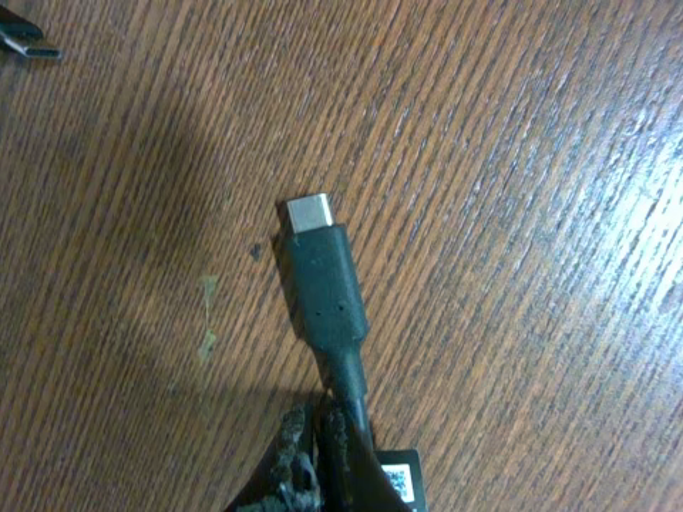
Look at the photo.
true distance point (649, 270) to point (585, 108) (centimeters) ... 3.3
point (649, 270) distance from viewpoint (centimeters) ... 9.0
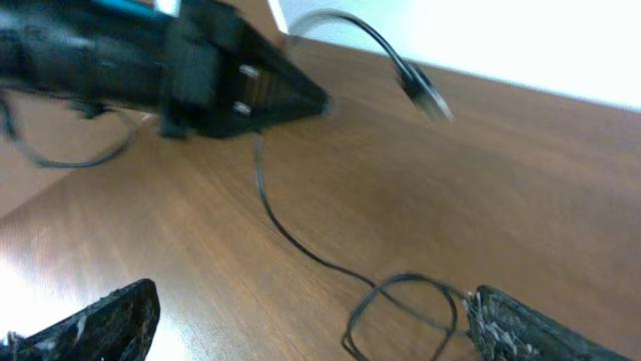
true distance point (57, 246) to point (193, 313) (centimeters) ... 33.4
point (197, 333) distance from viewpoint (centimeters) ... 36.3
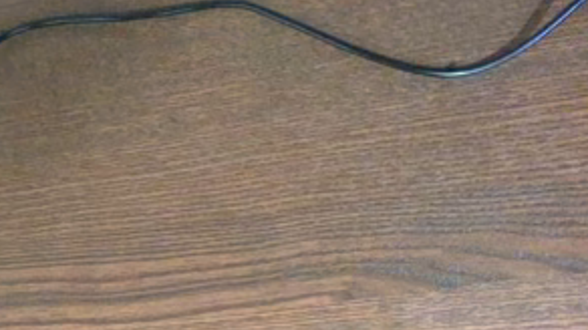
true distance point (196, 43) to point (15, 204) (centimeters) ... 12.0
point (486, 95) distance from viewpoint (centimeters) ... 31.3
